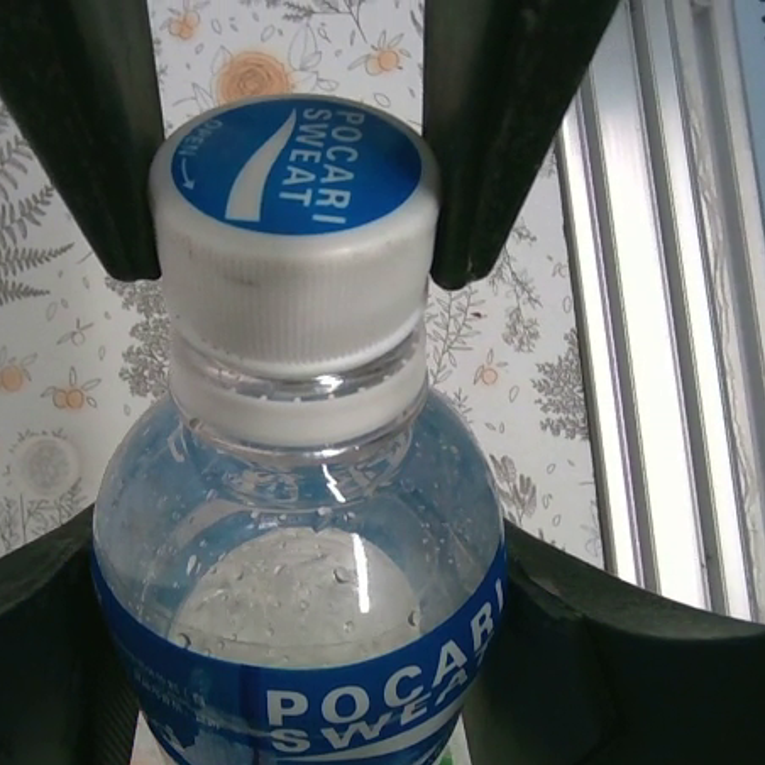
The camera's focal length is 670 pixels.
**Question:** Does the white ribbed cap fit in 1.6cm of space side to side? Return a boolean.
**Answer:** false

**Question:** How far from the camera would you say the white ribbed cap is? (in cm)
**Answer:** around 6.1cm

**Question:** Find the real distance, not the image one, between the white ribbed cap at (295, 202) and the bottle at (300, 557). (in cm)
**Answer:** around 4.2cm

